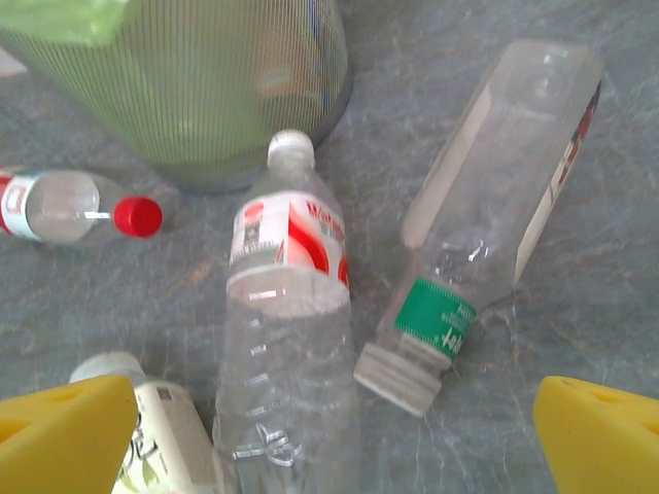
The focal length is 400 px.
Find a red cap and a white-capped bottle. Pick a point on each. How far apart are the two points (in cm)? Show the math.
Red cap: pixel (138, 215), depth ≈ 29.7 cm
White-capped bottle: pixel (479, 211), depth ≈ 18.9 cm
Offset in the image plane ≈ 21.3 cm
Depth offset = 29.7 − 18.9 = 10.8 cm
Straight-line distance = √(offset in the image plane² + depth offset²) = √(21.3² + 10.8²) = 23.9 cm
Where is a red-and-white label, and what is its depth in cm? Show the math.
Location: (14, 185)
Edges: (20, 174), (20, 236)
Size in the image = 236 − 174 = 62 px
Physical size ≈ 5.2 cm
Depth = focal length × physical size / size in the image = 400 × 5.2 / 62 = 33.5 cm
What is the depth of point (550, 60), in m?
0.21
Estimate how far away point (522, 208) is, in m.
0.19
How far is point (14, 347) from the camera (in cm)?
32.3
